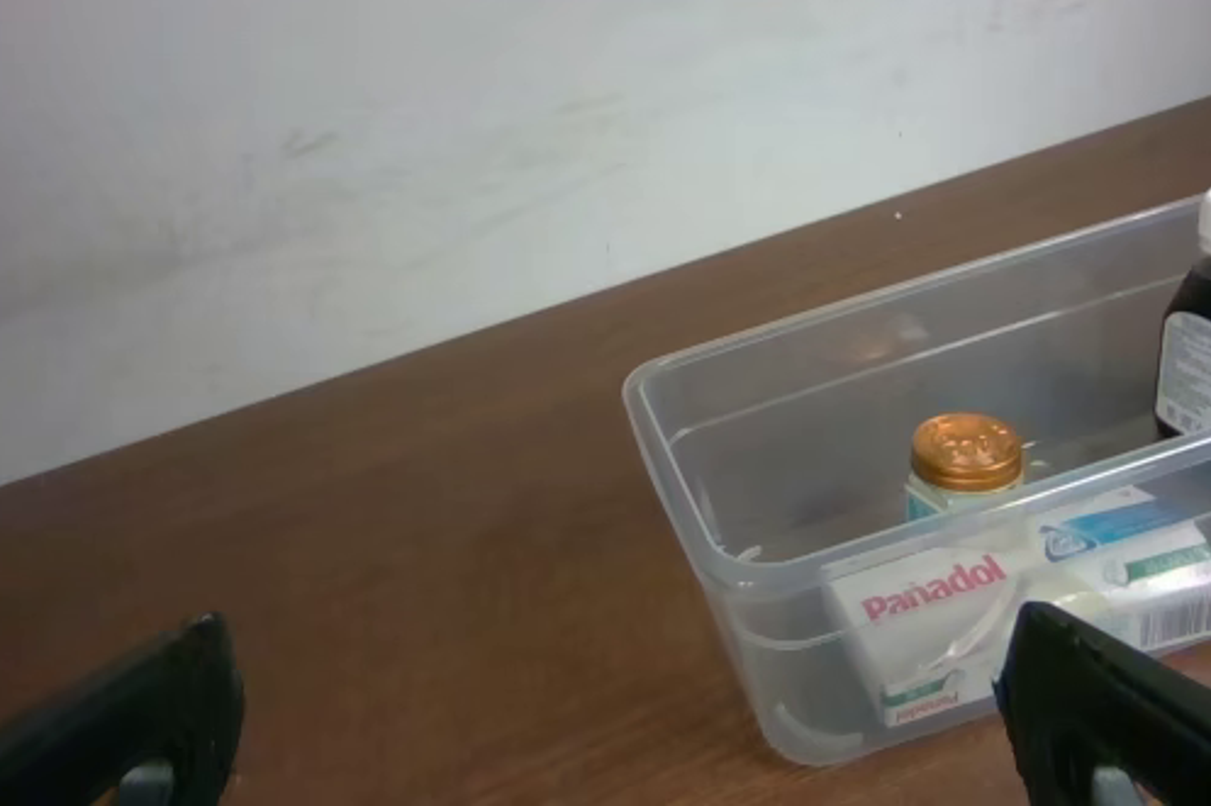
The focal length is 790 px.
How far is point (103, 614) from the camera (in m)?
0.41
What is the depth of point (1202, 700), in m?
0.07
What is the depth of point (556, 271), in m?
0.62
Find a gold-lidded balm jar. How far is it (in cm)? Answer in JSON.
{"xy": [963, 463], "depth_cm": 28.9}
